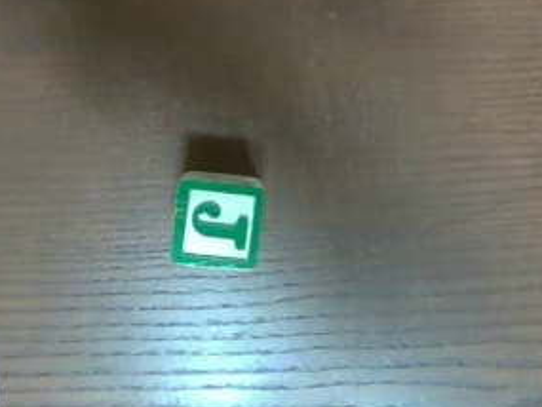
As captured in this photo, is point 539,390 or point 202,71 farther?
point 539,390

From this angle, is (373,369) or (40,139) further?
(373,369)

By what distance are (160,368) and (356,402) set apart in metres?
0.080

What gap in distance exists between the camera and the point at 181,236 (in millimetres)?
213

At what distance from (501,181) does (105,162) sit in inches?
6.20

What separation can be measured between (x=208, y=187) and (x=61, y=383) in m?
0.103

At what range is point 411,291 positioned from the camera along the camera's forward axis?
0.253 meters

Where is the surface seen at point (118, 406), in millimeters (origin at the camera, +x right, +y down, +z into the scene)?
(-60, 79, 252)

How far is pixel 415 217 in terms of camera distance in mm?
249

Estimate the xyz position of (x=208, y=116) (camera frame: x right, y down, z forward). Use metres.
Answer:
(-0.024, -0.034, 0.238)

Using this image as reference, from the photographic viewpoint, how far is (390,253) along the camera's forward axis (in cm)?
25.0

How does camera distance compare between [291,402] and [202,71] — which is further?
[291,402]

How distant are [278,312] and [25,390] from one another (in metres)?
0.103

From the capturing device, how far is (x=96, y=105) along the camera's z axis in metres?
0.235

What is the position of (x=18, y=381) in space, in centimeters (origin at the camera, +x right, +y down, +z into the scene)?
(-9.8, 6.8, 24.8)

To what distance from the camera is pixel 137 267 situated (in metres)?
0.245

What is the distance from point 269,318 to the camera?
0.251m

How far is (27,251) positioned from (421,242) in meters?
0.154

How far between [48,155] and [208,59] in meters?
0.071

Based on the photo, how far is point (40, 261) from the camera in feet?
0.793

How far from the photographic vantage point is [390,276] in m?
0.252
